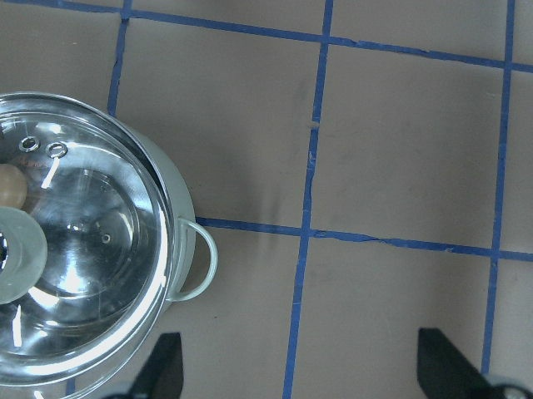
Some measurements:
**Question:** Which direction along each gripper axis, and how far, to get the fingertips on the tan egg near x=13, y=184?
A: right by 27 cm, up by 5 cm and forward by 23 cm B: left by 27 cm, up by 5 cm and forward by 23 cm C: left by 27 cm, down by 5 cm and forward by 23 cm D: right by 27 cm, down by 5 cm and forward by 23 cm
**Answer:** B: left by 27 cm, up by 5 cm and forward by 23 cm

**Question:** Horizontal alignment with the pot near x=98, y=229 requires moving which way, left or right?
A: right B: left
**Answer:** B: left

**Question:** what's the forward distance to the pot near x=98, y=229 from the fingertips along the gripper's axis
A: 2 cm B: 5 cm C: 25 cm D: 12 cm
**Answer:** C: 25 cm

